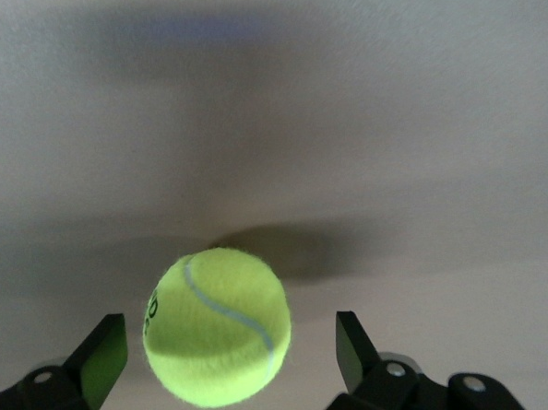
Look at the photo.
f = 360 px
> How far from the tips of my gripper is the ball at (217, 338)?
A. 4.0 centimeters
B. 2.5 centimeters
B.
